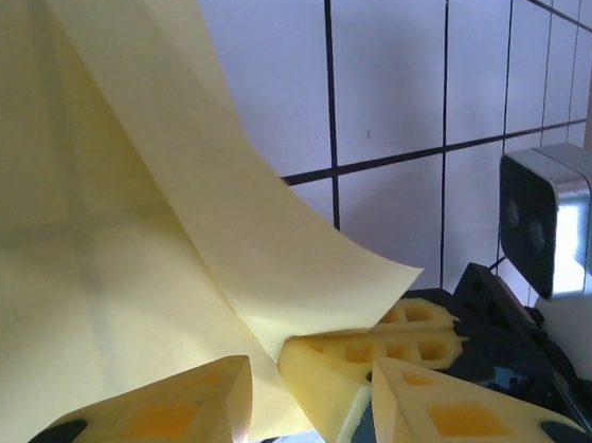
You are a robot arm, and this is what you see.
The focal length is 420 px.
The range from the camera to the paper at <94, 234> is 4 in.
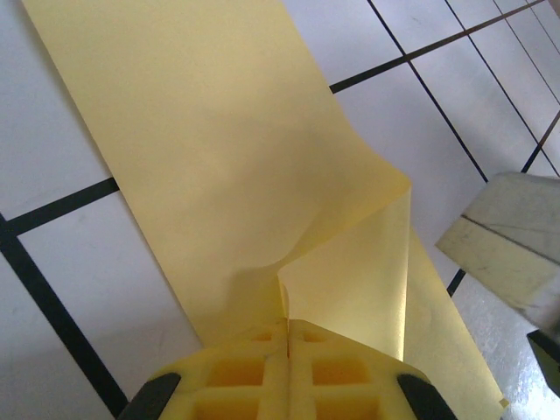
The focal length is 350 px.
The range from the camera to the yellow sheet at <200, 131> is 4 in.
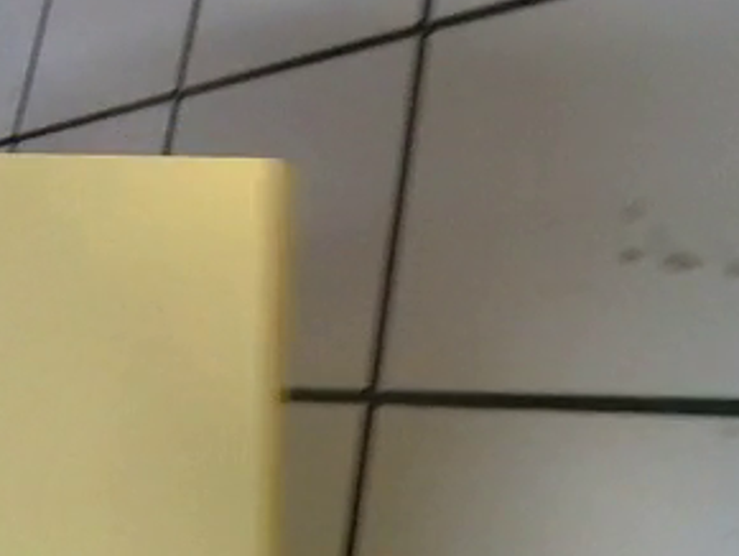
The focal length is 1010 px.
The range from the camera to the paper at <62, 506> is 6 in.
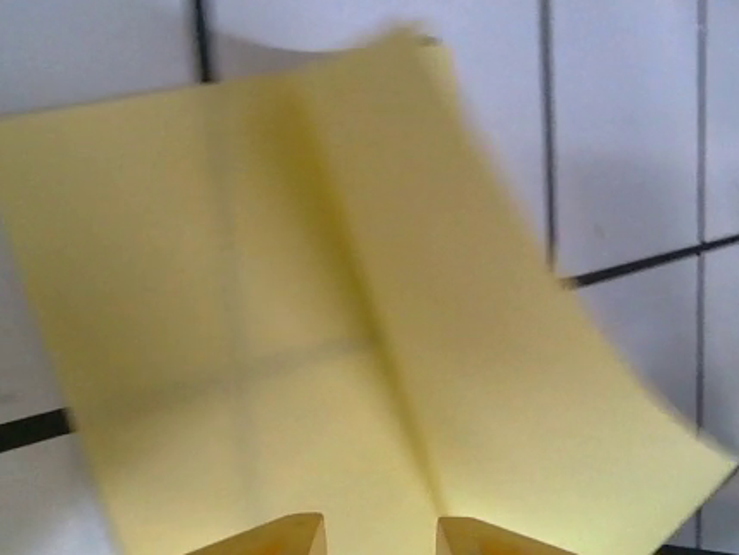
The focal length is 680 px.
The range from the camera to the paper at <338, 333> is 5 in.
